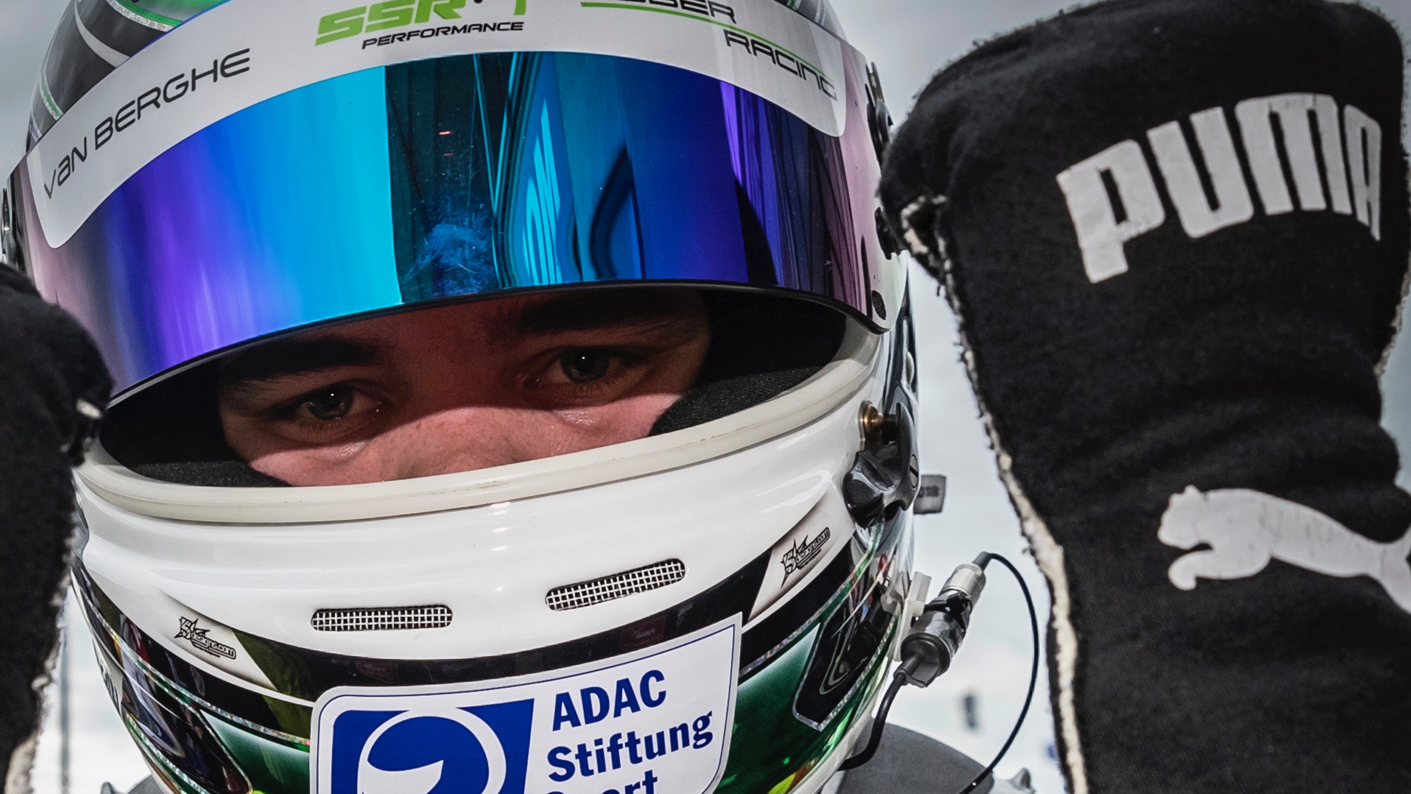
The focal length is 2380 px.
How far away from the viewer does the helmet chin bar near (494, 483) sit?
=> 63.5 cm, roughly.
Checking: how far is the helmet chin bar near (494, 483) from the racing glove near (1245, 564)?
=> Somewhere around 21.5 cm.
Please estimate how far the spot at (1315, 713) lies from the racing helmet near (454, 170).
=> approx 29.4 cm
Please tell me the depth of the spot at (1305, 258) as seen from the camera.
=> The camera is 50.1 cm from the spot at (1305, 258).
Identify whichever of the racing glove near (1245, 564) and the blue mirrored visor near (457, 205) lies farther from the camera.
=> The blue mirrored visor is more distant.
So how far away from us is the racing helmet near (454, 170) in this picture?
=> Roughly 67.1 cm.
